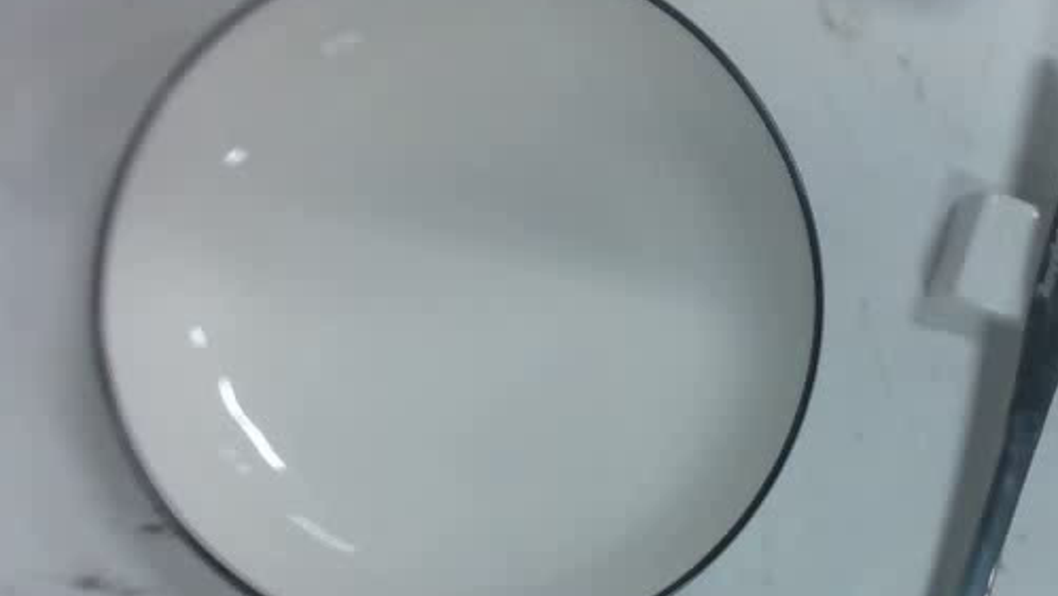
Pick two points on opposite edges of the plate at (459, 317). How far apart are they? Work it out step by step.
True span ≈ 18.0 cm
Opposite edges: (98, 318), (819, 318)
Apparent span = 819 − 98 = 721 px
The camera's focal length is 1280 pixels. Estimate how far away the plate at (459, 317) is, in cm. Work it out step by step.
Depth = focal length × true span / apparent span = 1280 × 18.0 / 721 = 32.0 cm
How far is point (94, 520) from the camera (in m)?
0.340
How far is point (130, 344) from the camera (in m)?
0.322
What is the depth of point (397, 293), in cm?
34.3
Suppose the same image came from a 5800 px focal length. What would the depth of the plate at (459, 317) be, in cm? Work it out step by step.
Depth = focal length × true span / apparent span = 5800 × 18.0 / 721 = 144.8 cm
